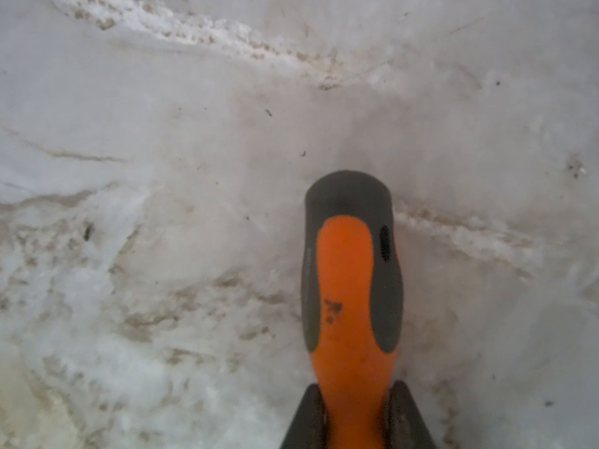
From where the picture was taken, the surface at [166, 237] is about 12 centimetres away.
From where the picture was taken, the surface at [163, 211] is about 12 centimetres away.
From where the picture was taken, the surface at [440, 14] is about 9 centimetres away.
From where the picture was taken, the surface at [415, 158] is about 10 centimetres away.
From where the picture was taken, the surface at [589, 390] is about 8 centimetres away.
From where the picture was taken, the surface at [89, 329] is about 13 centimetres away.
